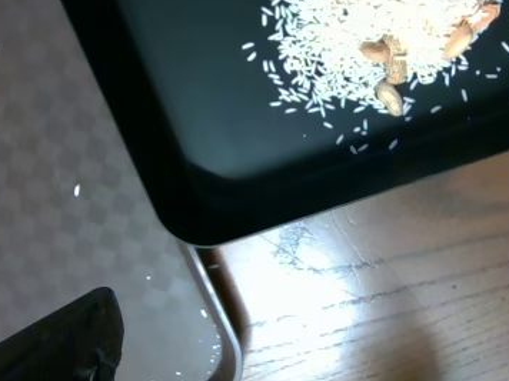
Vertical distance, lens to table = 25.6 cm
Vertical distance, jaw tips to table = 17.2 cm
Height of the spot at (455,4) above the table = 1.6 cm
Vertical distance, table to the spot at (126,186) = 0.0 cm
